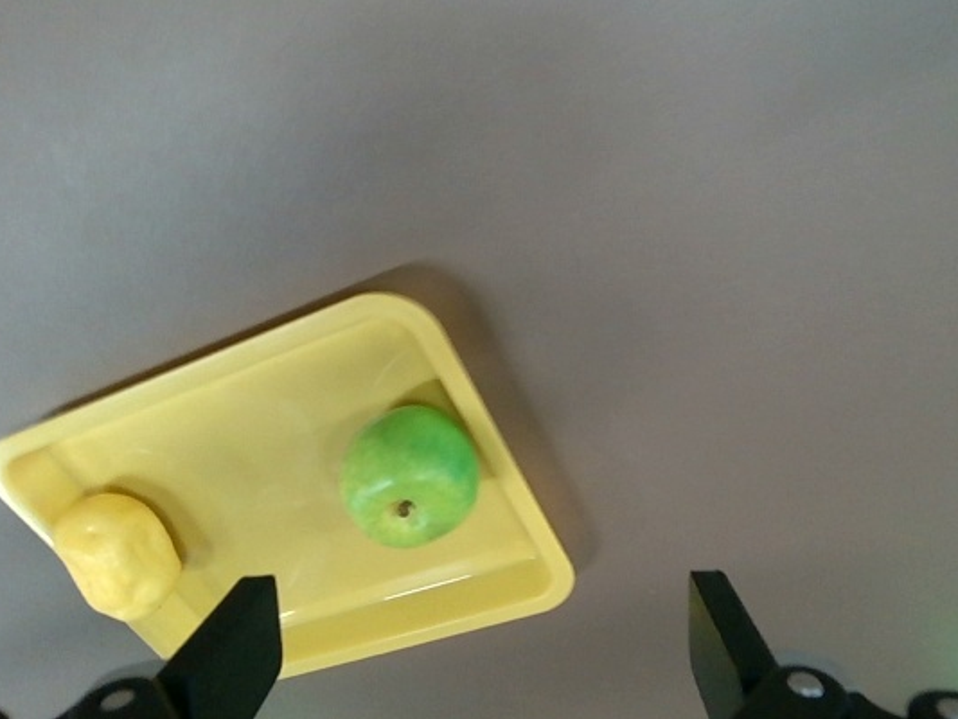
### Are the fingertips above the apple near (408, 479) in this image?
no

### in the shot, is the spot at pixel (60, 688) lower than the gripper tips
yes

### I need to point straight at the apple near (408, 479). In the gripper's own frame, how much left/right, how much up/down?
left: 0.056 m, down: 0.049 m

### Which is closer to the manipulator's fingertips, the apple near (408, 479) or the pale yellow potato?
apple

